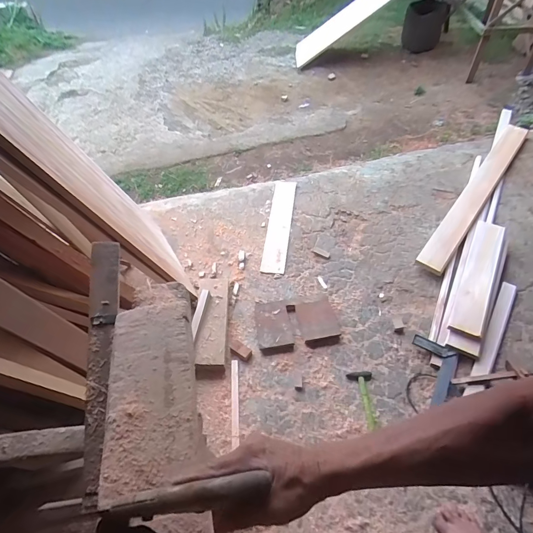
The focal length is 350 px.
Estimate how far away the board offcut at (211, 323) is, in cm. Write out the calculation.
Edges: (214, 279), (210, 368)
Physical size ≈ 35.6 cm
Size in pixels = √((214 − 210)² + (368 − 279)²) = 89 px
Distance = focal length × physical size ÷ size in pixels = 350 × 35.6 ÷ 89 = 140.0 cm
